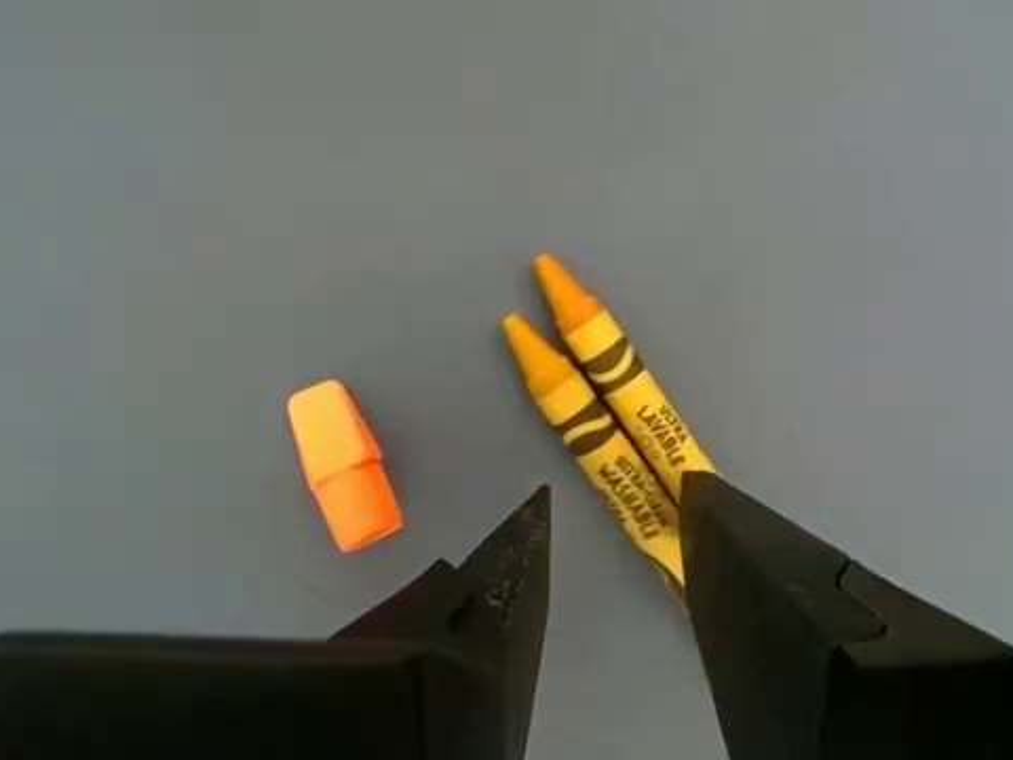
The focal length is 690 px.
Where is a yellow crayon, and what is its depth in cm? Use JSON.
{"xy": [602, 450], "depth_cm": 11.0}
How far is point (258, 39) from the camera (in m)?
0.103
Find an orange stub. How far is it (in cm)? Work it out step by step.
Location: (334, 442)
Endpoints: (308, 389), (377, 539)
Apparent span = √((377 - 308)² + (539 - 389)²) = 165 px
True span ≈ 2.5 cm
Distance = focal length × true span / apparent span = 690 × 2.5 / 165 = 10.5 cm
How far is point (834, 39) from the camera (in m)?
0.126
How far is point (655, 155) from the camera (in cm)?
11.8
